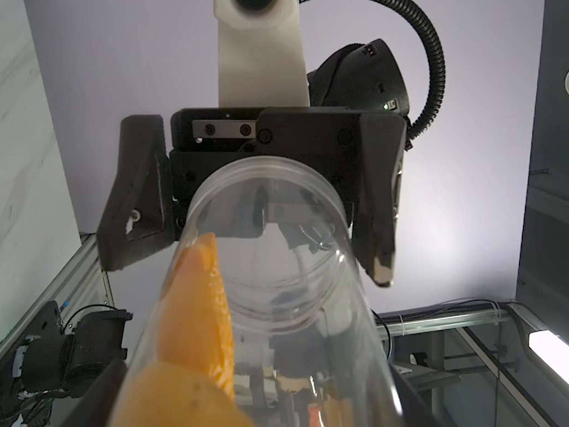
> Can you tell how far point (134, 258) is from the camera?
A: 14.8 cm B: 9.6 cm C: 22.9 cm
A
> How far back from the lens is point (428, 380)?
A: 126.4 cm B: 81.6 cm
B
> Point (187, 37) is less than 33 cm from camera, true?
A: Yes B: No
B
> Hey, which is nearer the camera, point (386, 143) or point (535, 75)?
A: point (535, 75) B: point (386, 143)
B
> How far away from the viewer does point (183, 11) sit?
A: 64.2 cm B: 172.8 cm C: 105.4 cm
A
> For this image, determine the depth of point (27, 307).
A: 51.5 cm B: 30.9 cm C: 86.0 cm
A
